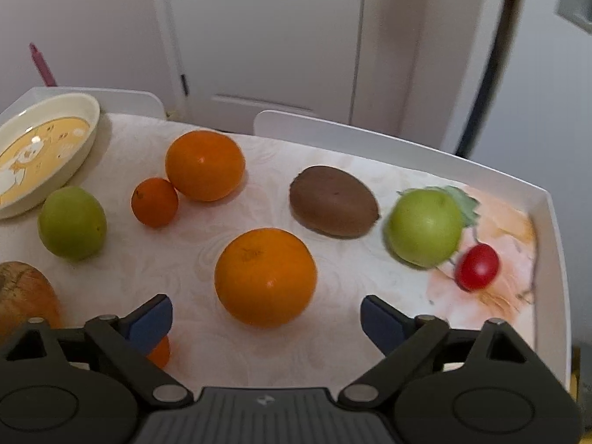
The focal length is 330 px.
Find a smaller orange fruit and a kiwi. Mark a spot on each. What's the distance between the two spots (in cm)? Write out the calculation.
Smaller orange fruit: at (154, 198), depth ~ 22.6 cm
Kiwi: at (328, 200), depth ~ 21.2 cm
Difference across the image ~ 12.2 cm
Depth difference = 22.6 - 21.2 = 1.4 cm
Straight-line distance = sqrt(difference across the image**2 + depth difference**2) = sqrt(12.2**2 + 1.4**2) = 12.3 cm
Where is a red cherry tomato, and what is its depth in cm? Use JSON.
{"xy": [478, 265], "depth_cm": 18.3}
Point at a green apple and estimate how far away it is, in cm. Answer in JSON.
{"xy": [423, 230], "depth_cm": 18.3}
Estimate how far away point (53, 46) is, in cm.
74.5
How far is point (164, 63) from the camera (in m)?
1.274
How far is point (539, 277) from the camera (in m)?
0.180
